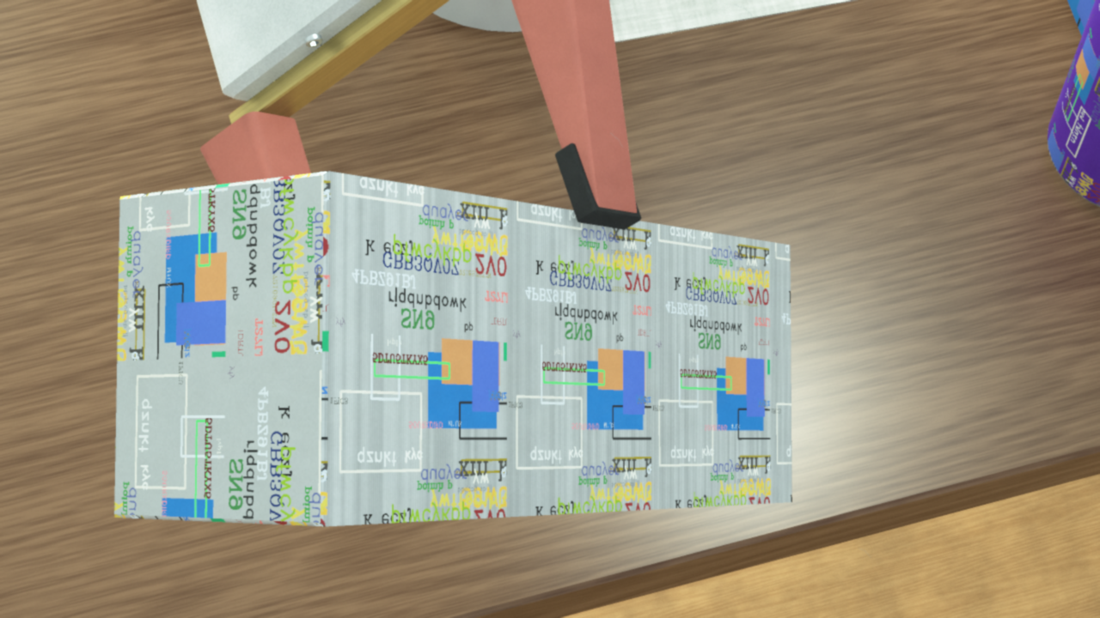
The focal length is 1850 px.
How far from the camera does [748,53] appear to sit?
86.4 cm

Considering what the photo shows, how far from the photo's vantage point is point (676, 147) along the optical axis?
83.8 centimetres

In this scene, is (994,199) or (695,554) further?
(994,199)

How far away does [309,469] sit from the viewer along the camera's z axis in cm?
39.3

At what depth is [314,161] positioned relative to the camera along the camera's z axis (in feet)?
2.745

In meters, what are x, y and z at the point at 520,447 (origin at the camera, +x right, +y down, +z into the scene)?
(-0.007, 0.033, 0.442)

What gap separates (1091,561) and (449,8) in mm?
899

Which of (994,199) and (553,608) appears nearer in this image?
(553,608)

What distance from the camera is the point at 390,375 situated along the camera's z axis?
1.338 ft

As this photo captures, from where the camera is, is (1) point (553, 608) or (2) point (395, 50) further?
(2) point (395, 50)

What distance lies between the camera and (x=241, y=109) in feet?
1.789

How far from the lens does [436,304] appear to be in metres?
0.421

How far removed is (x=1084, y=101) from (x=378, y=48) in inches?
14.66

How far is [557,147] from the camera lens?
0.839 meters

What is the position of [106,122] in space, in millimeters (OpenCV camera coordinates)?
(-203, -86, 849)

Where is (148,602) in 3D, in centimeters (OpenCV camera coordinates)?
(-15.8, 11.6, 73.1)

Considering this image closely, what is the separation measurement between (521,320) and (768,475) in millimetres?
119

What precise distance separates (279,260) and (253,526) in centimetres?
36.4

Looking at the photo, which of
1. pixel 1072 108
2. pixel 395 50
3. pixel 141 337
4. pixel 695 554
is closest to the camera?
pixel 141 337

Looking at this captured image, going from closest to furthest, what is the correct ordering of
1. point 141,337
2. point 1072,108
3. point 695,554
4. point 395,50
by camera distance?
point 141,337 < point 695,554 < point 1072,108 < point 395,50

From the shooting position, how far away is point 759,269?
531 mm

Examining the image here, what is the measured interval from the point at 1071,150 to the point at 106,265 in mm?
423

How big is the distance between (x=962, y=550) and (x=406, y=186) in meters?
1.202
